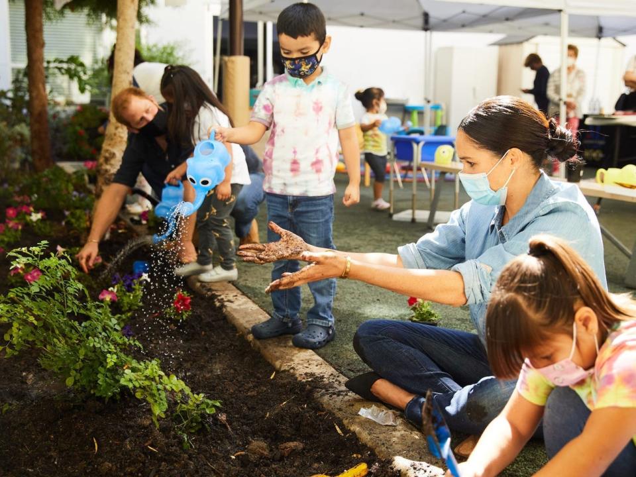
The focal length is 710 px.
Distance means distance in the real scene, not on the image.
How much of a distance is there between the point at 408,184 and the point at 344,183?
963 mm

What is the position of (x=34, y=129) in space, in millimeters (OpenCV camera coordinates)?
(-3088, -1185, 7703)

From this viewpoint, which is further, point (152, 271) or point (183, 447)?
point (152, 271)

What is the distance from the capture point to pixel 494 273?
80.4 inches

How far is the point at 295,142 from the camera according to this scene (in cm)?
341

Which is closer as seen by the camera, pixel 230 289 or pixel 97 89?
pixel 230 289

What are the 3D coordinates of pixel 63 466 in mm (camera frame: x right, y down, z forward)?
(-799, 714, 2223)

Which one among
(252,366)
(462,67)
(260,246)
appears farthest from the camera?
(462,67)

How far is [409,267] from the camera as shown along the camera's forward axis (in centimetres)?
243

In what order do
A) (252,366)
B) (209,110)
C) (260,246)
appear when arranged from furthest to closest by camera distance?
(209,110)
(252,366)
(260,246)

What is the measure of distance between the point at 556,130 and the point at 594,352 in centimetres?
90

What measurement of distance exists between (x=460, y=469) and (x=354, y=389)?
1.00m

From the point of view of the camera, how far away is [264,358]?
3326 mm

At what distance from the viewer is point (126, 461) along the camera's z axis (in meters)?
2.22

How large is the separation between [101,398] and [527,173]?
1.66 metres

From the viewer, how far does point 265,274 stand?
15.4 ft

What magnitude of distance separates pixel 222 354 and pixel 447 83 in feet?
39.8

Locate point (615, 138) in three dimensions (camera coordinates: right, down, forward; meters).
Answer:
(3.77, -1.27, 8.99)

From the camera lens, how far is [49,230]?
525 cm

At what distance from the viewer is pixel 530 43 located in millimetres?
14516

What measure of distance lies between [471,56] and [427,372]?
13.0 meters

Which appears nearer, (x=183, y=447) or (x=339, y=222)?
(x=183, y=447)

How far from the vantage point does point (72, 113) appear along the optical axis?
425 inches
